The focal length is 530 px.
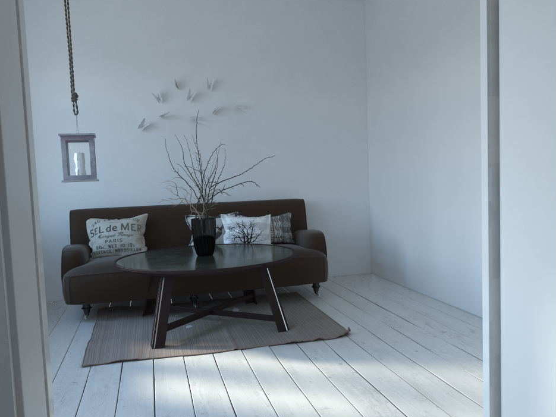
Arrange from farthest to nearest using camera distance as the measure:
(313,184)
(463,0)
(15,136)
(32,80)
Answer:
(313,184) > (32,80) > (463,0) > (15,136)

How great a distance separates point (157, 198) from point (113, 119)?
2.69 ft

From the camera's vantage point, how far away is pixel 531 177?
4.70ft

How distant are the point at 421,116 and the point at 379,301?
157 centimetres

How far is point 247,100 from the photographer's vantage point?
5162 mm

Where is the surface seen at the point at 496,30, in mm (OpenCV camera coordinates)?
(654, -534, 1584)

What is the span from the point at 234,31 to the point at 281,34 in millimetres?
464

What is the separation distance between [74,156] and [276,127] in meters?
2.22

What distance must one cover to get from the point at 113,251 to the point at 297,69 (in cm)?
249

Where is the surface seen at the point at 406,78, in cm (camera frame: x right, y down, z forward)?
(112, -113, 462)

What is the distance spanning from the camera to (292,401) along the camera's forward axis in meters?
2.43

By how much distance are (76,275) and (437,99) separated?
309 cm

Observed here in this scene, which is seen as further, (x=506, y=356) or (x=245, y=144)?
(x=245, y=144)

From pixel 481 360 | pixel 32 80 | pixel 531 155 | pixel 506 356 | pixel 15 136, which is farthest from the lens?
pixel 32 80

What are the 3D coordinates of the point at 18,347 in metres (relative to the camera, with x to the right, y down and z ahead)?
(-0.52, 0.28, 1.06)

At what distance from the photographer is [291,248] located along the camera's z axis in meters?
3.98

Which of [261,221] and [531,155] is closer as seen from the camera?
[531,155]

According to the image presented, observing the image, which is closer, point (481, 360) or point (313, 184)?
point (481, 360)

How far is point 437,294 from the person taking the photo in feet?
14.0

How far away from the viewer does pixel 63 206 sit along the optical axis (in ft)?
15.8

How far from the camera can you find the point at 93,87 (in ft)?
15.8

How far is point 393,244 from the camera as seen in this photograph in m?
5.02

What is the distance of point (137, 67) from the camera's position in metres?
4.90
